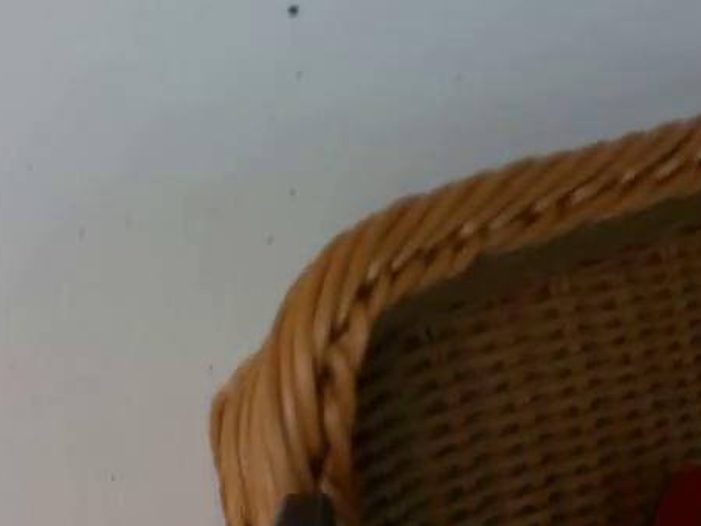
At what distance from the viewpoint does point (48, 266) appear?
19.0 cm

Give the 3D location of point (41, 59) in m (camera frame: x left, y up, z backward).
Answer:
(0.063, 0.042, -0.194)

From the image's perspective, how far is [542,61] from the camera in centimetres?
25.6

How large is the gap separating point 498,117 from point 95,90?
0.10 metres

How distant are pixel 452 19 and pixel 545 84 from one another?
1.23 inches

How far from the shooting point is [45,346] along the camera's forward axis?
0.616 feet

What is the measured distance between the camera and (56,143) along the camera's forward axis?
0.19m

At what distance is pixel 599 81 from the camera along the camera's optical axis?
26.4cm

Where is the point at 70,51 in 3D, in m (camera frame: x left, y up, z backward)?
(0.058, 0.044, -0.197)

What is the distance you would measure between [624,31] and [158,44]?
137 millimetres

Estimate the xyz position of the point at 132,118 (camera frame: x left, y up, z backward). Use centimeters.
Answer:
(4.6, 3.0, -19.8)

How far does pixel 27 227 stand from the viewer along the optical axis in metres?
0.19

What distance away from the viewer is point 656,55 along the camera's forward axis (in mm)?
277

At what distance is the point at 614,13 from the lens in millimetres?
273

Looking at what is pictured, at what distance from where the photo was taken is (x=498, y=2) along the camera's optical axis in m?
0.25
